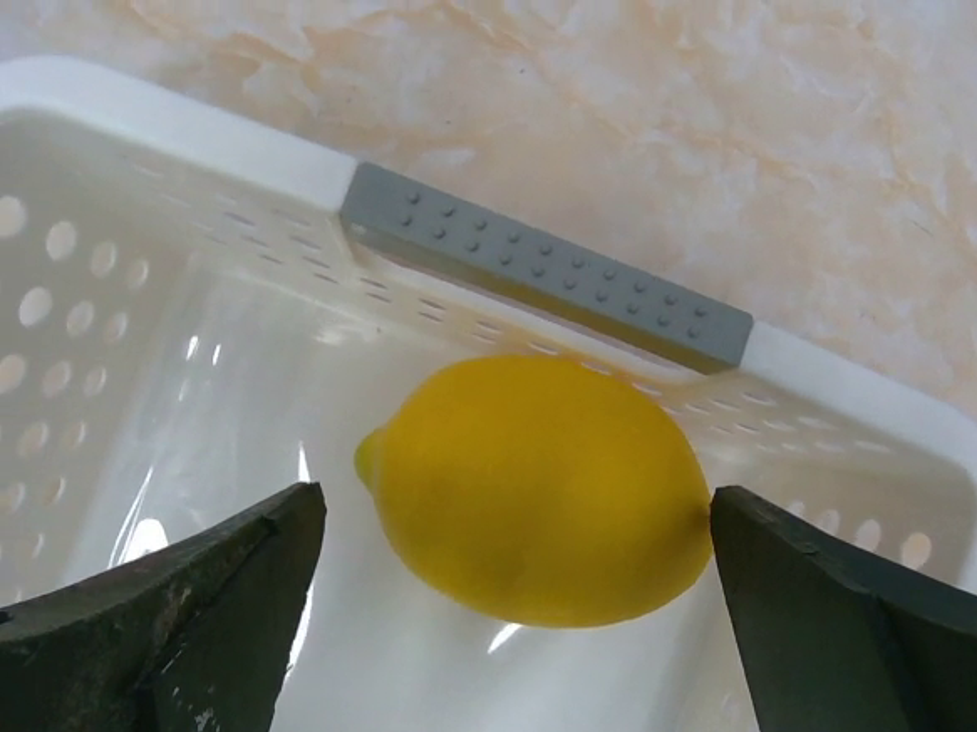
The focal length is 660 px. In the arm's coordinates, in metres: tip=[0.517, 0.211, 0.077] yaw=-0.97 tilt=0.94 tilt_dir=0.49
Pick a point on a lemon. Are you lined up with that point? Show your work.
Lemon: pixel (540, 493)
Going straight down, the gripper lands at: (518, 496)
Error right in the image ≈ 0.003 m
Error up in the image ≈ 0.002 m
Image right, in the arm's axes = (cos(yaw), sin(yaw)) = (cos(-0.97), sin(-0.97)) = (0.565, -0.825)
Image up, in the arm's axes = (-sin(yaw), cos(yaw)) = (0.825, 0.565)
Move = error right · image right + error up · image up = 0.003 · (0.565, -0.825) + 0.002 · (0.825, 0.565) = (0.003, -0.001) m
Target = tip + move = (0.517, 0.211) + (0.003, -0.001) = (0.520, 0.210) m
Distance to move = √(0.003² + (-0.001)²) = 0.003 m
Lined up (within 0.02 m)? 0.003 < 0.02, so yes
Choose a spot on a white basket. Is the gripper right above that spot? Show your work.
White basket: pixel (201, 347)
Going straight down, the gripper lands at: (518, 496)
Error right in the image ≈ -0.086 m
Error up in the image ≈ 0.039 m
Image right, in the arm's axes = (cos(yaw), sin(yaw)) = (cos(-0.97), sin(-0.97)) = (0.565, -0.825)
Image up, in the arm's axes = (-sin(yaw), cos(yaw)) = (0.825, 0.565)
Move = error right · image right + error up · image up = -0.086 · (0.565, -0.825) + 0.039 · (0.825, 0.565) = (-0.016, 0.093) m
Target = tip + move = (0.517, 0.211) + (-0.016, 0.093) = (0.501, 0.304) m
Distance to move = √((-0.016)² + 0.093²) = 0.094 m
Lined up (within 0.02 m)? 0.094 ≥ 0.02, so no
